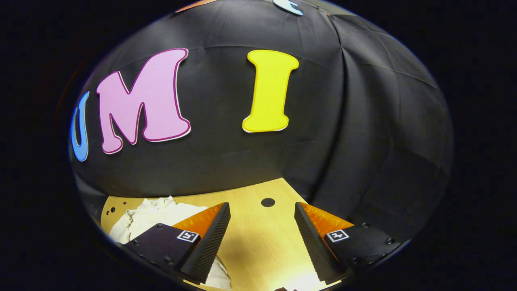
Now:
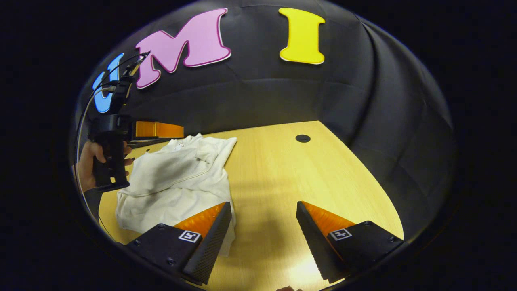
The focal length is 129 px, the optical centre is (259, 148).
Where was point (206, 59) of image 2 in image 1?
[166, 134]
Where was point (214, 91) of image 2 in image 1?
[178, 165]
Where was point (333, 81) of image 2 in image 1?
[296, 142]
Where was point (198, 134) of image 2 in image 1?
[170, 197]
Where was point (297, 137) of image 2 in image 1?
[262, 202]
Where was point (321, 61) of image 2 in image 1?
[285, 125]
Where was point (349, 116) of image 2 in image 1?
[312, 168]
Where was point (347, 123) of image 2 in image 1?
[310, 174]
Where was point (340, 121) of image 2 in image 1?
[303, 174]
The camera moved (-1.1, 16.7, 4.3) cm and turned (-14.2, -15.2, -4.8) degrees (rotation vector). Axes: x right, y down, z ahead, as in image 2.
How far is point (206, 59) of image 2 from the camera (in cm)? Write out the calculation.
In image 1: (166, 134)
Lens distortion: too large to triangulate
Depth by eye ~ 28.1 cm
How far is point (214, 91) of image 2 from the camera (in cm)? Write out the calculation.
In image 1: (178, 165)
Lens distortion: too large to triangulate
Depth by eye ~ 38.2 cm
